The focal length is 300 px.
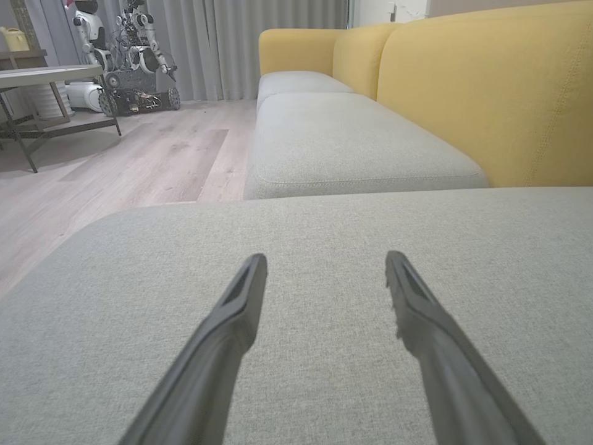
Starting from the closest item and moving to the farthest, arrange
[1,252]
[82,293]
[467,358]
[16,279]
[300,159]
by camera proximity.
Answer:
1. [467,358]
2. [82,293]
3. [300,159]
4. [16,279]
5. [1,252]

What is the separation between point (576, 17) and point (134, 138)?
2344 mm

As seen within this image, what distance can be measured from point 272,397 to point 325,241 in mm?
183

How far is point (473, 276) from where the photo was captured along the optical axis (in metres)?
0.28

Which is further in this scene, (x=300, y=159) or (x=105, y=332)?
(x=300, y=159)

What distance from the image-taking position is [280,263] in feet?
1.04

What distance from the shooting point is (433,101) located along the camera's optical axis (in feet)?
3.17

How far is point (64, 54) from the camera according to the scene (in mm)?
3246

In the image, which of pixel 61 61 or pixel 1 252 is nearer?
pixel 1 252

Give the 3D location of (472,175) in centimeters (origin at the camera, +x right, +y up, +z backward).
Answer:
(40.3, 10.8, -65.7)

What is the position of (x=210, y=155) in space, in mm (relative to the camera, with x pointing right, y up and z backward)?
(-496, 390, -1823)

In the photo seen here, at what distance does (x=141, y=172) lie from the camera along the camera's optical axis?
64.20 inches

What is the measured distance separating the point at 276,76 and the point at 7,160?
69.91 inches

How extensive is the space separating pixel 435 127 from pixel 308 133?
1.474 feet

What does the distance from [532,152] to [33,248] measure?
4.805ft

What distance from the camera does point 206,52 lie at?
3.35 meters

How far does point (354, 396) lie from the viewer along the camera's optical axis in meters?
0.20

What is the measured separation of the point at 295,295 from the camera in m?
0.28

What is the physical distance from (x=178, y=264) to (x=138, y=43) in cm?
332.3

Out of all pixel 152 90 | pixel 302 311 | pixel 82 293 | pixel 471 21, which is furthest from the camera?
pixel 152 90

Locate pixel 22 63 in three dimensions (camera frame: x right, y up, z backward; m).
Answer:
(-1.974, 1.145, -2.285)

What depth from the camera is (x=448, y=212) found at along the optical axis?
1.291 ft

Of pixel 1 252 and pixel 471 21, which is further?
pixel 1 252
